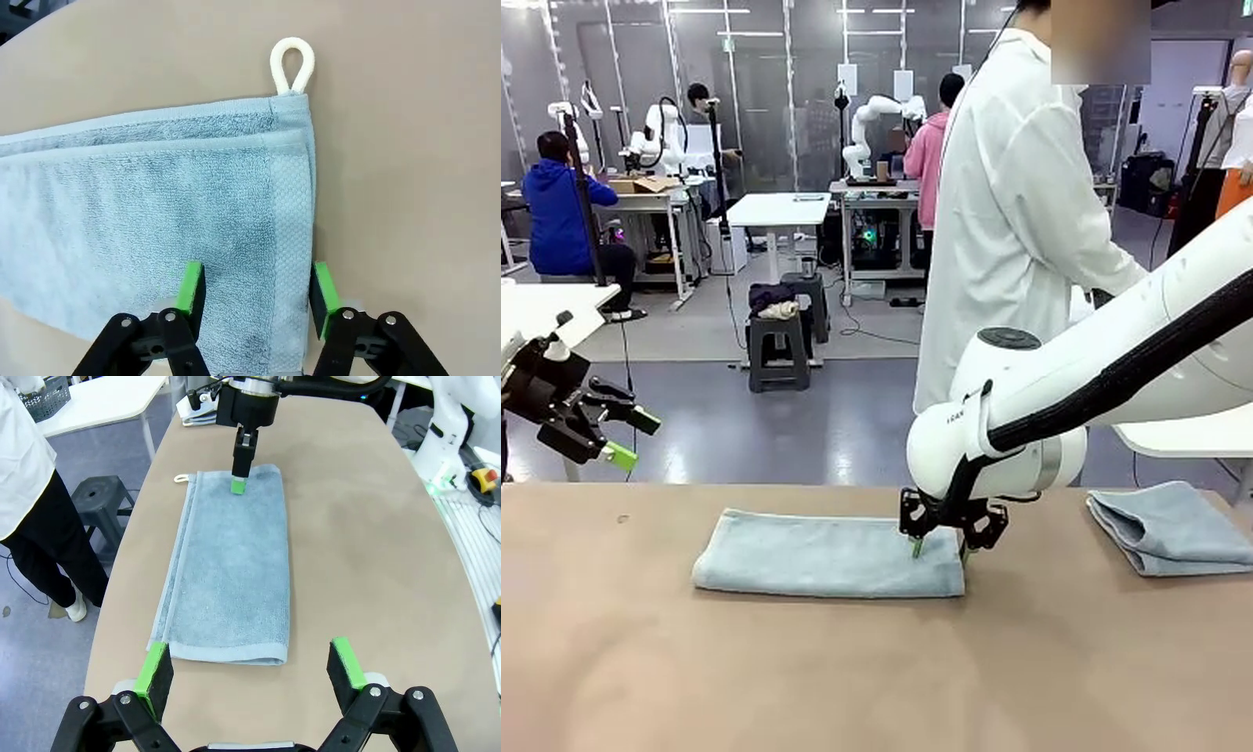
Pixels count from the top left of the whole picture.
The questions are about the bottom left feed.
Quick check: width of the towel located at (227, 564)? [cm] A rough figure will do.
It's about 17 centimetres across.
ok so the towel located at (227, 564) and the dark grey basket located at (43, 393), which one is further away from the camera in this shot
the dark grey basket
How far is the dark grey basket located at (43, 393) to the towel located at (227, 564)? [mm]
About 1150 millimetres, straight-line.
